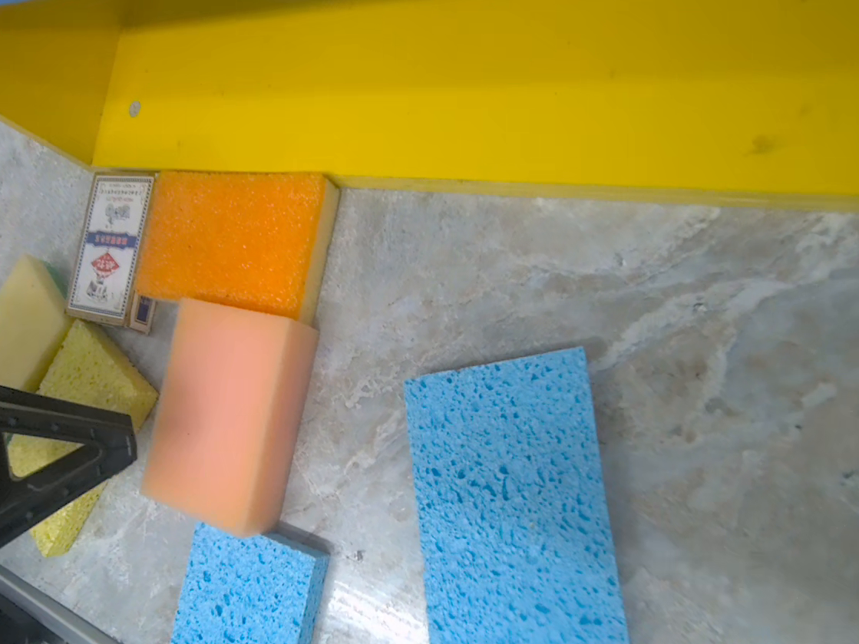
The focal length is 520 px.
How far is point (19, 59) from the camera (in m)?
0.294
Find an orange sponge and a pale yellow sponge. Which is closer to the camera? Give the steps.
Orange sponge: at (241, 361), depth ≈ 25.4 cm
Pale yellow sponge: at (93, 376), depth ≈ 31.6 cm
Comparison: 25.4 < 31.6
Answer: orange sponge
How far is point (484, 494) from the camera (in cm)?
21.0
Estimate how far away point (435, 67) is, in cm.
24.3
